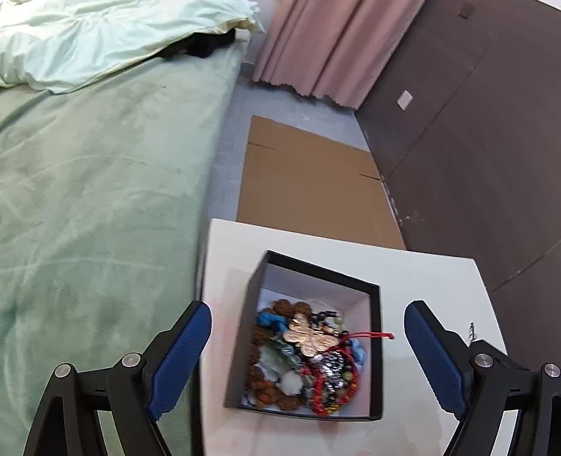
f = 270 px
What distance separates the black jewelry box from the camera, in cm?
21.3 centimeters.
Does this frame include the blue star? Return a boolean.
False
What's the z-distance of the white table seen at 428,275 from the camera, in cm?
34.3 centimeters.
